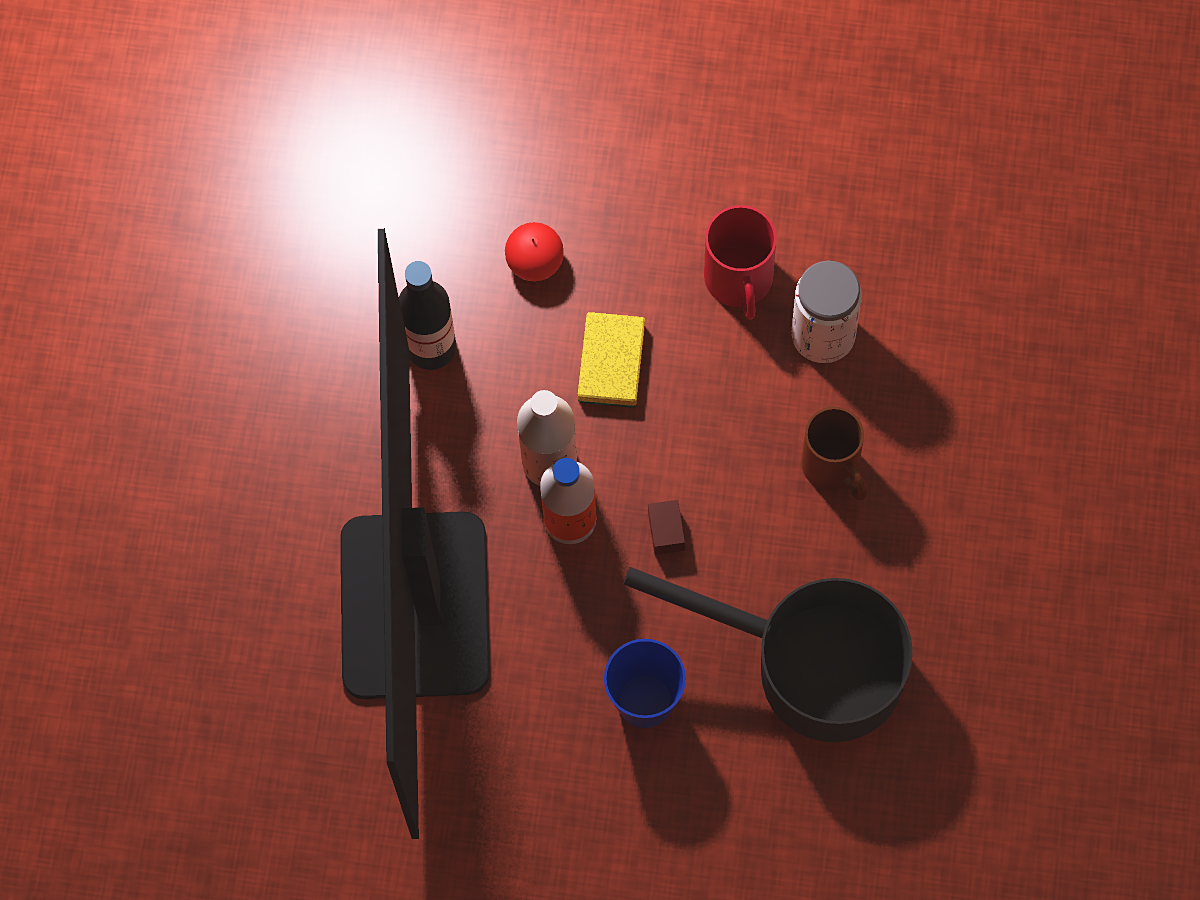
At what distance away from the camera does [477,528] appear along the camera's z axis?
150.82 inches

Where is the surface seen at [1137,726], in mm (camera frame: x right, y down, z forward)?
(614, 316, 3750)

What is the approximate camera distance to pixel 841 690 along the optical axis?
376.6 centimetres

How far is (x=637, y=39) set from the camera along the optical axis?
4.045 metres

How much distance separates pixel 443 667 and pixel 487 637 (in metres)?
0.062

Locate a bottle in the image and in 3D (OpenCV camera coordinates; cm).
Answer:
[427, 318], at (-19.8, -15.1, 376.5)

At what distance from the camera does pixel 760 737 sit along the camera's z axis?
3754mm

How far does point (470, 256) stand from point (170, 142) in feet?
1.310

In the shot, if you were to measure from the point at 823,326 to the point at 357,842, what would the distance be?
79.5cm

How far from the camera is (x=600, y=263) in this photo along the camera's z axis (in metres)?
3.948

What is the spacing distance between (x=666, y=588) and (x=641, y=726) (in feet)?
0.562

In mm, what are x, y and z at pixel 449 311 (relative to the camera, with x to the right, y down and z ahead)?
(-174, -160, 3794)

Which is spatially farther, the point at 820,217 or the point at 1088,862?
the point at 820,217

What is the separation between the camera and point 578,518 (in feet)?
12.296

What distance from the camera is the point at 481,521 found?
383.4cm

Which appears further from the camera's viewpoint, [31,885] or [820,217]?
[820,217]

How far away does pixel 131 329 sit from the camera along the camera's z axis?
3.930 m
